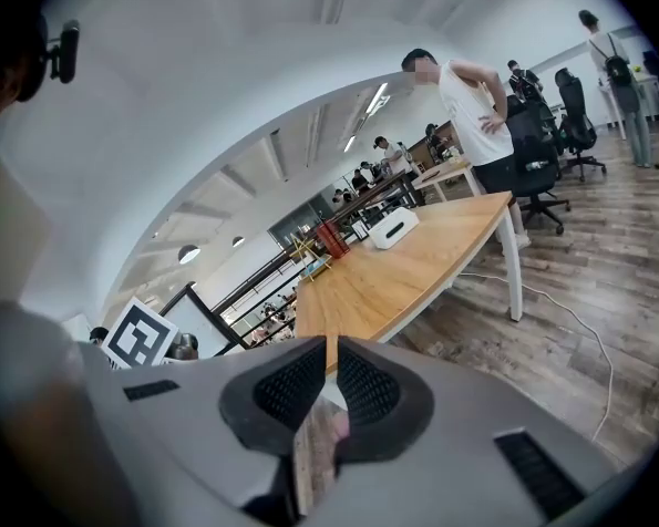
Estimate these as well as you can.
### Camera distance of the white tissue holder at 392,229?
about 0.763 m

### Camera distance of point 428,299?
about 0.408 m

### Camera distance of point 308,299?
about 0.876 m

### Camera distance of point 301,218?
about 5.954 m

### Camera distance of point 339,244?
about 1.170 m

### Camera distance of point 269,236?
about 5.886 m

